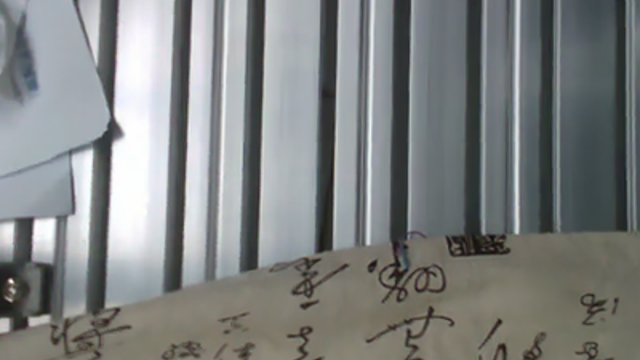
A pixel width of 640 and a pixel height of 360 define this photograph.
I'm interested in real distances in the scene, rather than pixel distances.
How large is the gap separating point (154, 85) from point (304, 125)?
83mm

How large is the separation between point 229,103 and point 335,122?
5.7 centimetres

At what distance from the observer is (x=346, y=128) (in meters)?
0.384

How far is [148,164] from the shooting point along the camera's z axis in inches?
15.45

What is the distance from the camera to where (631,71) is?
14.62 inches

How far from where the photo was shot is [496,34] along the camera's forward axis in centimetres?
38.1

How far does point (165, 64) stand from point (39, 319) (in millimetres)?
145

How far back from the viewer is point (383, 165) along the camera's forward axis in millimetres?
379

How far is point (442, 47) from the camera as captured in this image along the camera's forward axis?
0.383 metres

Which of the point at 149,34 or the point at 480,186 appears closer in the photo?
the point at 480,186

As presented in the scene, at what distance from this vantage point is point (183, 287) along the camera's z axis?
1.248 feet

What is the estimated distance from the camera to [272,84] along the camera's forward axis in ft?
1.281

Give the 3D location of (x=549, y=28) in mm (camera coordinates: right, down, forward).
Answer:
(123, -81, 379)

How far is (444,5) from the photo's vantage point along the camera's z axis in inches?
15.17

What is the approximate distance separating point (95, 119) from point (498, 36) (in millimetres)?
218

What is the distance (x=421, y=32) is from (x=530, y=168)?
9.3 centimetres

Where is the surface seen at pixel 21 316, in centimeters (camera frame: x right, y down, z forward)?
(-14.9, 6.8, 37.9)

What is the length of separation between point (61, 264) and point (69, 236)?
0.050 ft

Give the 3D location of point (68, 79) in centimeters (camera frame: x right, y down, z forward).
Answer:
(-13.2, -5.3, 39.9)
